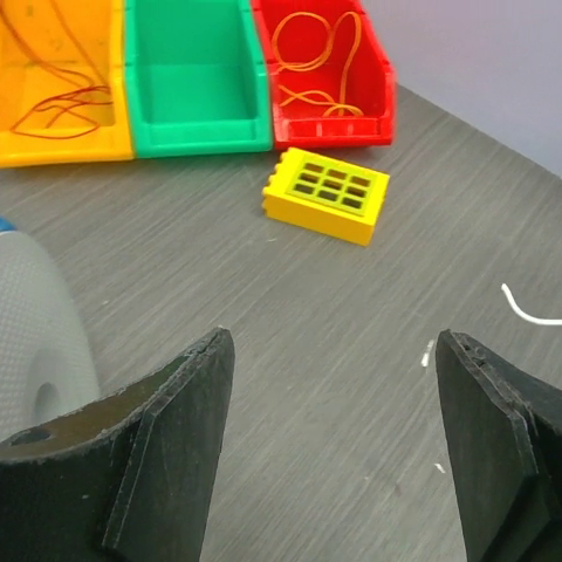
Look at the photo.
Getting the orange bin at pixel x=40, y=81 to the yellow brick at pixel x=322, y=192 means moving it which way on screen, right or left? right
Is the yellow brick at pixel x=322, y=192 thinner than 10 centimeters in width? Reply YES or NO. YES
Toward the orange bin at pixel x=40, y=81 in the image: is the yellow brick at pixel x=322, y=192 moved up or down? up
